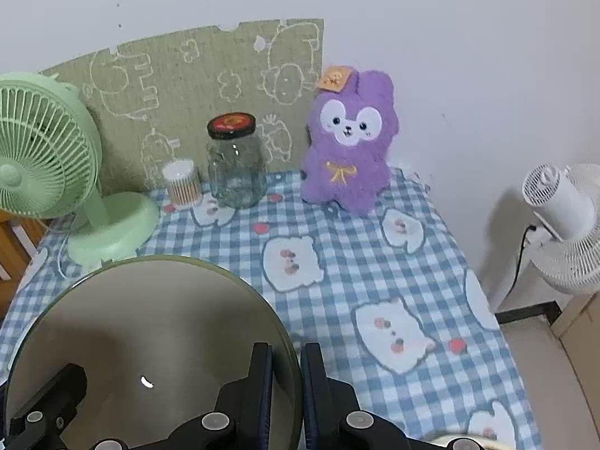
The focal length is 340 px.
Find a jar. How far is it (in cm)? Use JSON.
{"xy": [238, 179], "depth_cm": 50.0}
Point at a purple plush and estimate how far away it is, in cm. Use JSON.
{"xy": [353, 126], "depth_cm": 45.8}
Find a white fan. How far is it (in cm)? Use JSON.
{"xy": [560, 254], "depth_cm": 53.3}
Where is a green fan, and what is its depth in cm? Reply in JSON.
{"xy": [27, 141], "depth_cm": 27.2}
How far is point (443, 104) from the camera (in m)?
0.522
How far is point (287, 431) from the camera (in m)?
0.103
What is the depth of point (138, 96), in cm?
47.2
